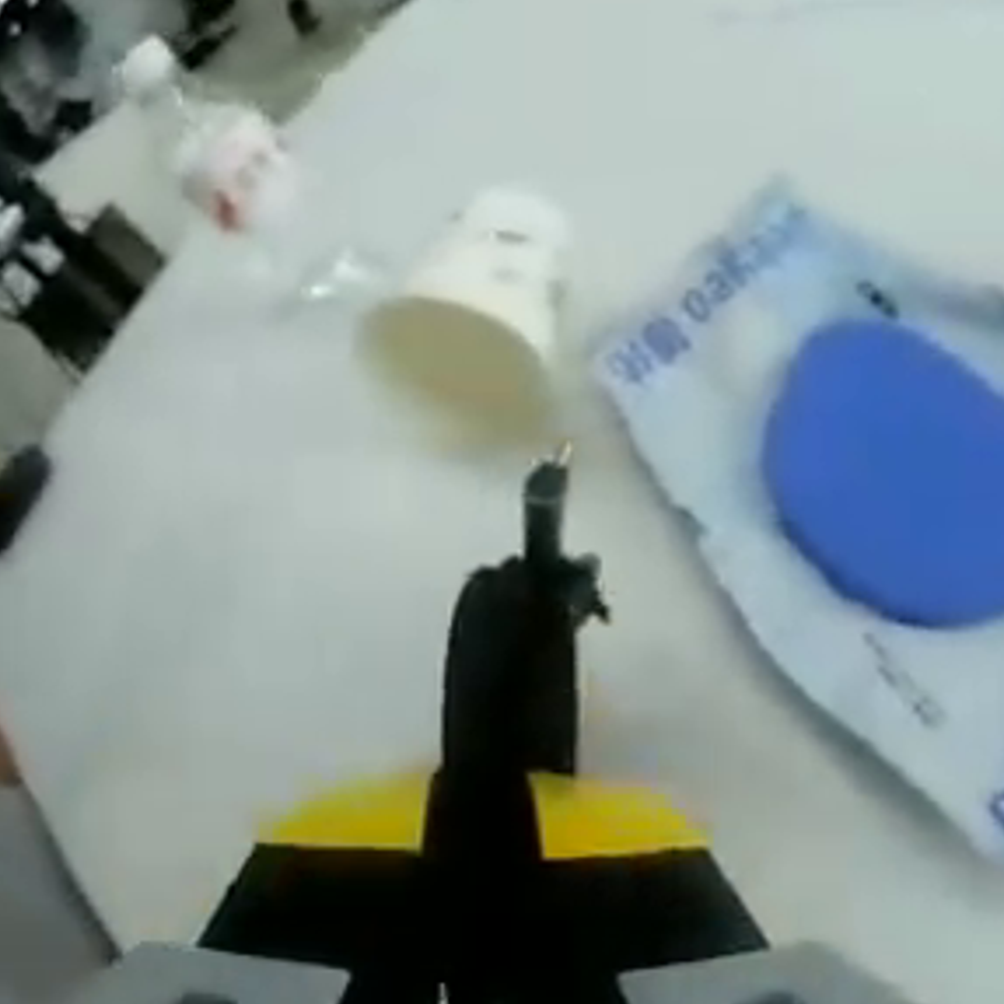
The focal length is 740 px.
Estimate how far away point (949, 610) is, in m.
0.145
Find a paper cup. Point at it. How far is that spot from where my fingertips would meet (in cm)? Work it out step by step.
Where the fingertips would meet: at (538, 754), depth ≈ 12.8 cm
Paper cup: at (467, 334), depth ≈ 23.9 cm
Ahead = object depth − fingertip depth = 23.9 − 12.8 = 11.1 cm
Right of the fingertips ≈ -1.4 cm
Down from the fingertips ≈ -9.4 cm
Straight-line distance = √(ahead² + right² + down²) = √(11.1² + (-1.4)² + (-9.4)²) = 14.6 cm
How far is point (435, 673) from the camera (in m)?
0.229
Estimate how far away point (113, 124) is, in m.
1.794
